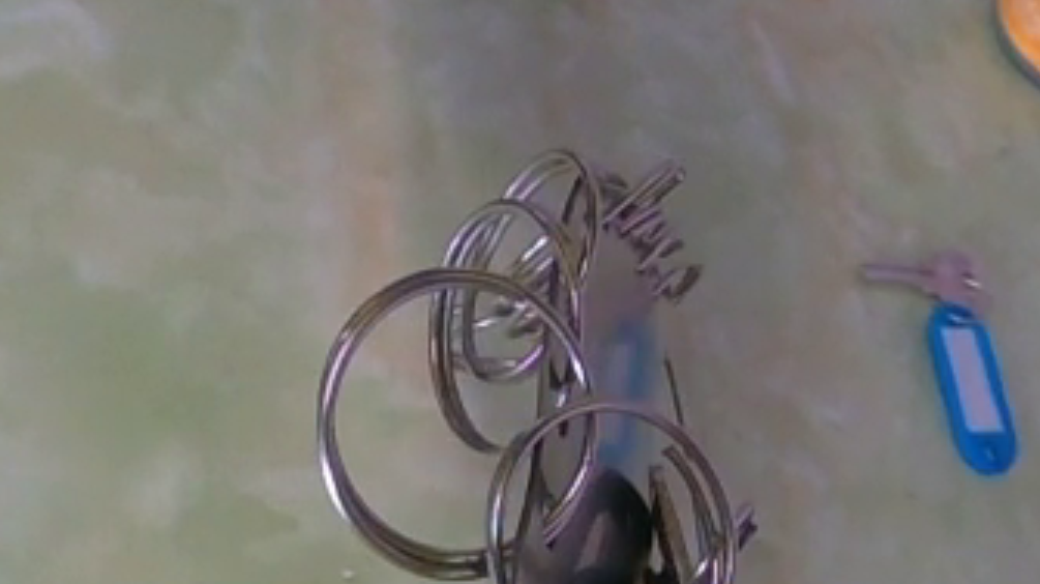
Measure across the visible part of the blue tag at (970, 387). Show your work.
True size ≈ 4.7 cm
Edge pixels: (949, 306), (994, 474)
Size in the image = √((994 − 949)² + (474 − 306)²) = 174 px
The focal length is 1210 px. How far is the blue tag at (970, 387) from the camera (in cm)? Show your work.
Distance = focal length × true size ÷ size in the image = 1210 × 4.7 ÷ 174 = 32.7 cm
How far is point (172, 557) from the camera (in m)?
0.226
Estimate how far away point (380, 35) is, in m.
0.301
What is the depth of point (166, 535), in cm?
22.7
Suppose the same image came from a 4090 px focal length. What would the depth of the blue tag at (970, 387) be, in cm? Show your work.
Distance = focal length × true size ÷ size in the image = 4090 × 4.7 ÷ 174 = 110.5 cm
